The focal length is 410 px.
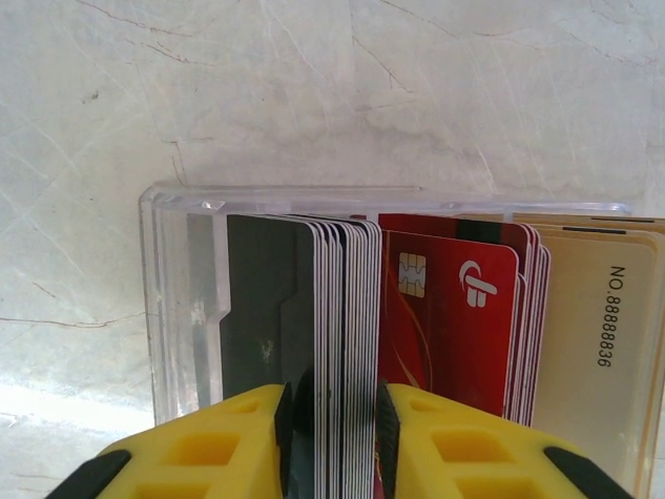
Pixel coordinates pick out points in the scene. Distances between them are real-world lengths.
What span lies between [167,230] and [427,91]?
10.1 cm

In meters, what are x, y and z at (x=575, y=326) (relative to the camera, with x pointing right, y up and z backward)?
(0.058, -0.018, -0.099)

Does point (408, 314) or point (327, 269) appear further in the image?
point (408, 314)

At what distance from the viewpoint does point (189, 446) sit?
6.9 centimetres

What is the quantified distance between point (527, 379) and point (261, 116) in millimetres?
104

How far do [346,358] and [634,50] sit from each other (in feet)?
0.644

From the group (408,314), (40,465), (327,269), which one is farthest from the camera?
(40,465)

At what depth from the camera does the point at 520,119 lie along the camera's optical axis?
6.53 inches

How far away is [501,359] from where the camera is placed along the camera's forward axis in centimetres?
8.9

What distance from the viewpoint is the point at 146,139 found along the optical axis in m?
0.119

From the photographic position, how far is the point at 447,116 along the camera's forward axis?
0.153m

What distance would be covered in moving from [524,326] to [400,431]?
4.0 cm

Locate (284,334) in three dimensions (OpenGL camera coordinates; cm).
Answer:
(-1.0, -1.8, -8.8)

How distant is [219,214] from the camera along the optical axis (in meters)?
0.129

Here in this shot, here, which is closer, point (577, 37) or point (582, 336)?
point (582, 336)

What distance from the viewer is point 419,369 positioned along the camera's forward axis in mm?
101

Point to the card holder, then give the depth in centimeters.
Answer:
(166, 302), 12.8 centimeters

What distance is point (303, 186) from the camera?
13.8 centimetres

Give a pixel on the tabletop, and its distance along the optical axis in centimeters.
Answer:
(313,91), 13.4 centimeters
